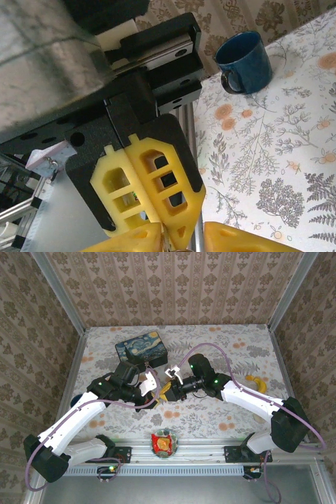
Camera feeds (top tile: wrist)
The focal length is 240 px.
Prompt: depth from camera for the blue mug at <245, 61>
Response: 39.8cm.

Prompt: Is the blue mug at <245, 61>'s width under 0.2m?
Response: Yes.

